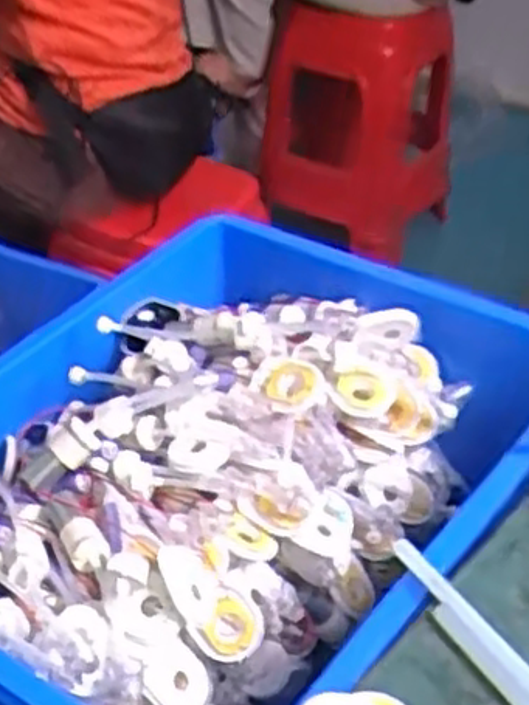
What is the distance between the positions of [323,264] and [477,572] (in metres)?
0.42

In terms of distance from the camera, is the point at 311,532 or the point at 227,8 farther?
the point at 227,8

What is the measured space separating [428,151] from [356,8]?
1.261 feet

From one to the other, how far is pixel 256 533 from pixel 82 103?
99.0cm

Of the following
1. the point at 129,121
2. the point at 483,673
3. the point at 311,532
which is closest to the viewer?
the point at 483,673

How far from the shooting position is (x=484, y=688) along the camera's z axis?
57.2cm

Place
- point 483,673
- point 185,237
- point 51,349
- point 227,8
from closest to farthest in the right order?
point 483,673
point 51,349
point 185,237
point 227,8

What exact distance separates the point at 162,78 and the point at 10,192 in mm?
314

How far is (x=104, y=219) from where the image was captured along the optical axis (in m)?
1.64

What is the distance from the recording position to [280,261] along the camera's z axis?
1016mm

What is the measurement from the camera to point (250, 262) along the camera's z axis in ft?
3.37

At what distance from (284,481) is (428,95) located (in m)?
1.98

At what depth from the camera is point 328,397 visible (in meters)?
0.82

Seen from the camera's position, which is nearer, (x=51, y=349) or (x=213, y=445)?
(x=213, y=445)

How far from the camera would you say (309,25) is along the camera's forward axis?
88.41 inches

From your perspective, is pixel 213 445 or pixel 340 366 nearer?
pixel 213 445

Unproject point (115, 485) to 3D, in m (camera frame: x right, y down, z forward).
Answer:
(-0.111, 0.099, 0.728)

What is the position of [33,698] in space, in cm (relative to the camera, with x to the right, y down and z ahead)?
(-14.0, 21.0, 57.9)

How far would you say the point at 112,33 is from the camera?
58.08 inches

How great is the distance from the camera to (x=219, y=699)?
0.79 m

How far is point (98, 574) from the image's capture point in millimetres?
686

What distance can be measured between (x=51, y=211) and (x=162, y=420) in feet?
3.04

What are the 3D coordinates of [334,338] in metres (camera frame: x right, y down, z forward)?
(0.057, -0.010, 0.840)
